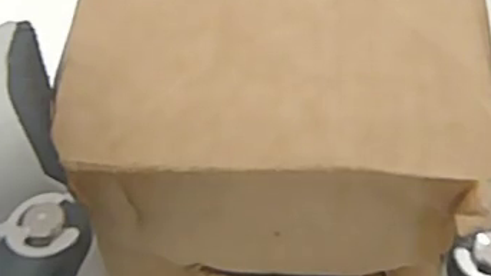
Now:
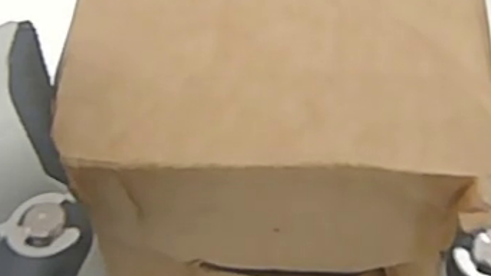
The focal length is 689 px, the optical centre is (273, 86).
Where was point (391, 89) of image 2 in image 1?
moved
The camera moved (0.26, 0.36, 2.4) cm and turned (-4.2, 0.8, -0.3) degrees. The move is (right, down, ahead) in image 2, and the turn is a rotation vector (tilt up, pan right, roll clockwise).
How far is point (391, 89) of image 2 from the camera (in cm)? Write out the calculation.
Same point in image 1: it moved, so can't triangulate
Depth by eye ~ 10.1 cm
